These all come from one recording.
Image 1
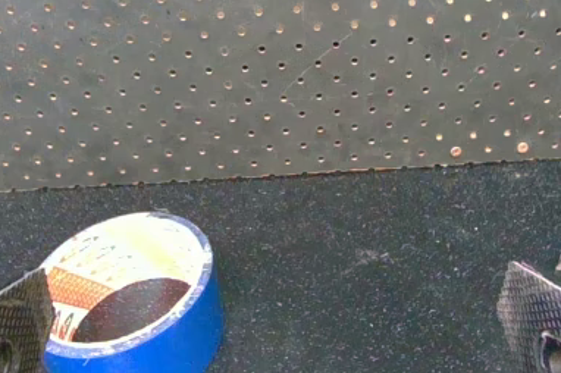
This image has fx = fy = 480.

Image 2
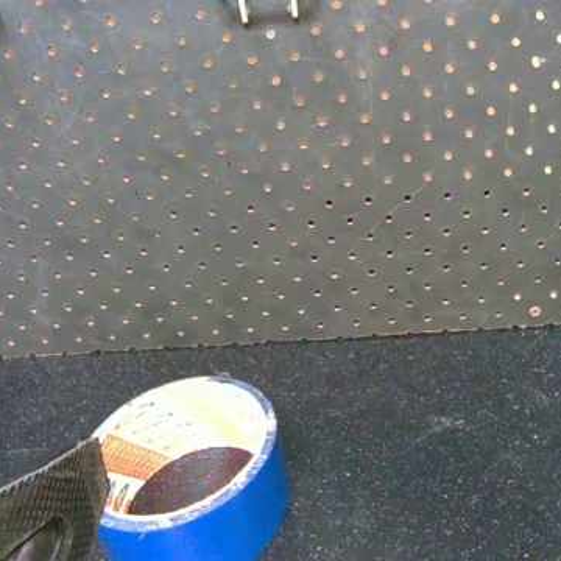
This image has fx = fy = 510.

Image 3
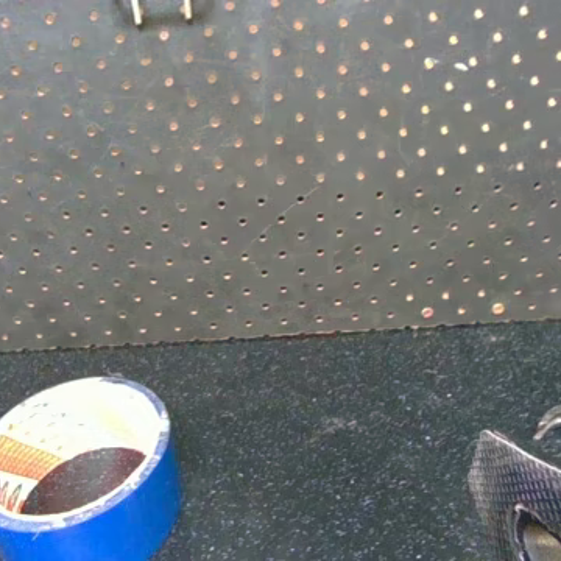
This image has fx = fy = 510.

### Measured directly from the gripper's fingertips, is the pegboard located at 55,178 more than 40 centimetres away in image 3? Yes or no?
No.

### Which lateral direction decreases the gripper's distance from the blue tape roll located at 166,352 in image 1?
Left.

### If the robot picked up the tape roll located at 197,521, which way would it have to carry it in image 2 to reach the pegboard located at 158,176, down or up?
Up.

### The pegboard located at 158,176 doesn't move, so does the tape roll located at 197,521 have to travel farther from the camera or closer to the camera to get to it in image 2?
Farther.

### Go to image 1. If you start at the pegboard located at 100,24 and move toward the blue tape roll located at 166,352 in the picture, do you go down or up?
Down.

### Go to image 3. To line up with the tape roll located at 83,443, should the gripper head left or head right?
Left.

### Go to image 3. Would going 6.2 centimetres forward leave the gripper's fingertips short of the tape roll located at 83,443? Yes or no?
Yes.

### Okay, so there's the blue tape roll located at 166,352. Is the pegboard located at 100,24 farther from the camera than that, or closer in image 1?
Farther.

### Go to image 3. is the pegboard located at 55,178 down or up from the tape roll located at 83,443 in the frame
Up.

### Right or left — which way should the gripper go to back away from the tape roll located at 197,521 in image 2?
Right.

